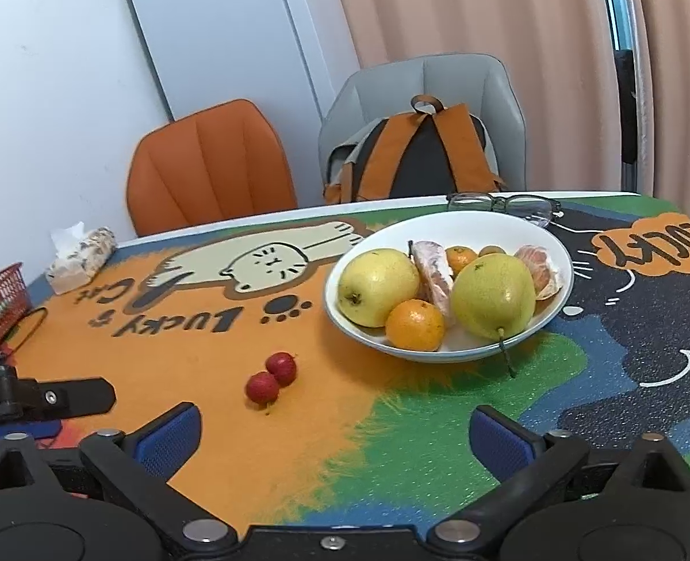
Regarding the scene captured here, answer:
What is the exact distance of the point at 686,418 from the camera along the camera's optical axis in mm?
204

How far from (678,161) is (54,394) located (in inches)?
73.82

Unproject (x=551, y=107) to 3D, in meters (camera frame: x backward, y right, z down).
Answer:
(-1.348, 0.752, -0.636)

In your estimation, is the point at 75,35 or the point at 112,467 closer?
the point at 112,467

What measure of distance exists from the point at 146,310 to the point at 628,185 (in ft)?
5.833

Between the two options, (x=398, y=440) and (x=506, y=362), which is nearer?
(x=398, y=440)

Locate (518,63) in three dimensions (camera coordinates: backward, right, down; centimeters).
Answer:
(-129.9, 62.1, -78.0)

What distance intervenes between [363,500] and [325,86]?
1106 mm

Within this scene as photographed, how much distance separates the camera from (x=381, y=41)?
4.615ft

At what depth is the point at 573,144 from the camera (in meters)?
1.390

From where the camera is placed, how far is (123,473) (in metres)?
0.067

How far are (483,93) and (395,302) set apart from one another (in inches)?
25.69

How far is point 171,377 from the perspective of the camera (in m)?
0.378

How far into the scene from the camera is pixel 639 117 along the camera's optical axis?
1.262 m

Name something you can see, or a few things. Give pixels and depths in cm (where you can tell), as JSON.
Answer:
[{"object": "white bowl", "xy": [564, 264], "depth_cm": 31.1}, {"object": "backpack", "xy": [424, 154], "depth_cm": 78.3}, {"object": "desk", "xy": [209, 443]}, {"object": "orange chair", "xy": [211, 165], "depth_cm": 117.3}, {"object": "grey chair", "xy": [436, 90], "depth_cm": 85.9}]

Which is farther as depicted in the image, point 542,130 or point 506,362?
point 542,130

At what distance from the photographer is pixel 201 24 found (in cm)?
105.1

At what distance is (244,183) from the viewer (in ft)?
3.848
